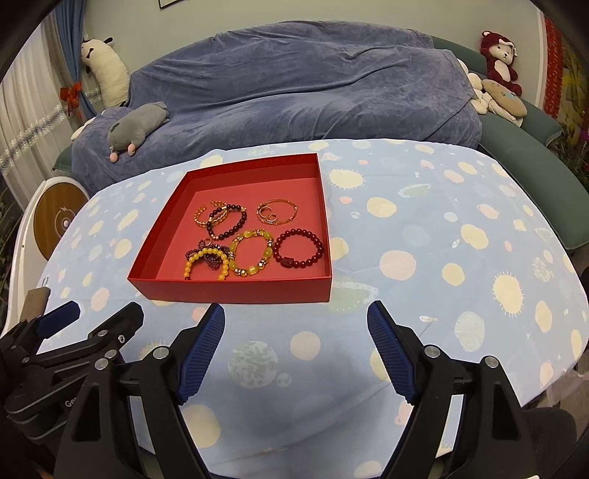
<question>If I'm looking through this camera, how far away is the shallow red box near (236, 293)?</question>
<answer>Looks like 22.7 centimetres.</answer>
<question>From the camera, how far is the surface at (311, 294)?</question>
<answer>Somewhere near 22.5 centimetres.</answer>
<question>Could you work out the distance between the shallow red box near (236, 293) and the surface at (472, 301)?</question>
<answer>Just about 27.4 centimetres.</answer>
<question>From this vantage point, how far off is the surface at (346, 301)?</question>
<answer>Estimated at 23.7 centimetres.</answer>
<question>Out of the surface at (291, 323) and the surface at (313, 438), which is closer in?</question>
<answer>The surface at (313, 438), it seems.</answer>
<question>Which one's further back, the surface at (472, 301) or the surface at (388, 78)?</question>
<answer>I think the surface at (388, 78).</answer>
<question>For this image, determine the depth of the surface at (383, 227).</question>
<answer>Somewhere near 30.1 centimetres.</answer>
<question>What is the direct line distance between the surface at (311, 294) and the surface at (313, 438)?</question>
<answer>Approximately 14.3 centimetres.</answer>
